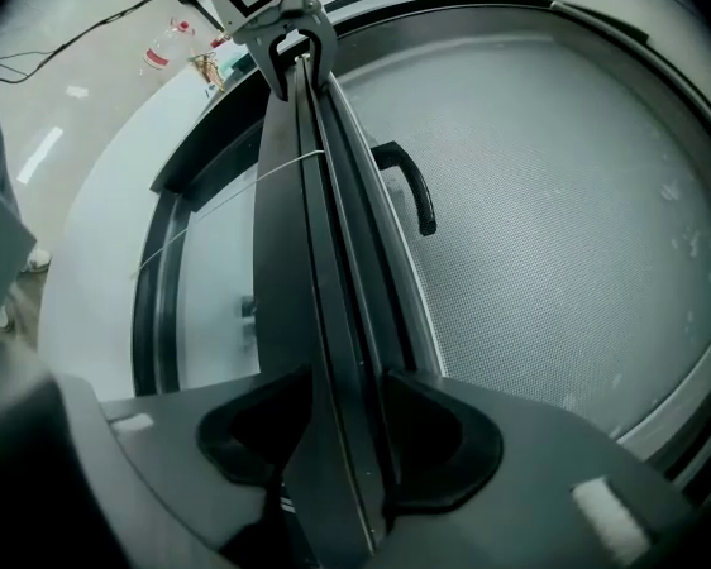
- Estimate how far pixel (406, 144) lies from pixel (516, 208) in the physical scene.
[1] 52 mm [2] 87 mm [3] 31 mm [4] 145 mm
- [4]
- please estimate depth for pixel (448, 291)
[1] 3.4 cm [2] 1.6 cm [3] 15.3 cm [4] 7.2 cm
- [3]
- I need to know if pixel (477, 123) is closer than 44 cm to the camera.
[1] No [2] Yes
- [2]
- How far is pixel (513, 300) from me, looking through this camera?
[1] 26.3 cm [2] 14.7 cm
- [2]
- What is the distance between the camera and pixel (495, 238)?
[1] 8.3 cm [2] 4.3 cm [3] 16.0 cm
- [3]
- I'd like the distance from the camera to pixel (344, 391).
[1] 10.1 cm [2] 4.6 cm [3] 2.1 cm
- [1]
